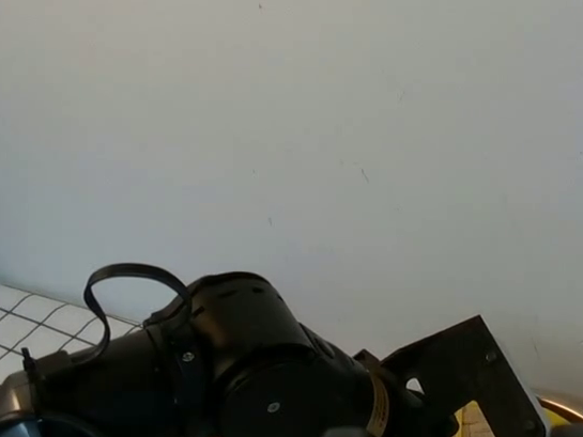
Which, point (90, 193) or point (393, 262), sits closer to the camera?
point (393, 262)

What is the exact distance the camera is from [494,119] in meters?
0.627

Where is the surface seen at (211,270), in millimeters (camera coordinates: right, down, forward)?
(-72, 48, 900)

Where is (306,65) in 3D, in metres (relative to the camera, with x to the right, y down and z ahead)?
(0.011, -0.108, 0.693)

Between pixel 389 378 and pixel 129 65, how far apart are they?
0.390 meters

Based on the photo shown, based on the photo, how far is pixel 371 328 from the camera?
82.3 centimetres

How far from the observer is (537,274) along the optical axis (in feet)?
2.248

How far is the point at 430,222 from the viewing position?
2.339ft

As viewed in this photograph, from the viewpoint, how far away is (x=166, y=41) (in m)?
0.757

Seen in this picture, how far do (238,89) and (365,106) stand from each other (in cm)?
11.1

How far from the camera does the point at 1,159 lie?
38.62 inches

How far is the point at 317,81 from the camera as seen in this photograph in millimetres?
696

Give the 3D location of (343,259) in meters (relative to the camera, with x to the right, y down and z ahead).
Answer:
(0.042, 0.033, 0.791)

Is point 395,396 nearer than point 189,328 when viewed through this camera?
No

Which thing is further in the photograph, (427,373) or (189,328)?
(427,373)

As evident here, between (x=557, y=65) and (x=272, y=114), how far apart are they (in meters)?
0.239

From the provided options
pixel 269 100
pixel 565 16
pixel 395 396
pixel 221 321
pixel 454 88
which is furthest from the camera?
pixel 269 100

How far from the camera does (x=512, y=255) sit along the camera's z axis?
68.7cm

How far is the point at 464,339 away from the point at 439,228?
0.185 metres

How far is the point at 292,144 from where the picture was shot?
2.448 ft

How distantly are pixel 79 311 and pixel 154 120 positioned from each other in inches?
12.49

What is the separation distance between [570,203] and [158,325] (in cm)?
30.1

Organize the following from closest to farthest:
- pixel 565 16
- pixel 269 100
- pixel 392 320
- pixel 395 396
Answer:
pixel 395 396 → pixel 565 16 → pixel 269 100 → pixel 392 320
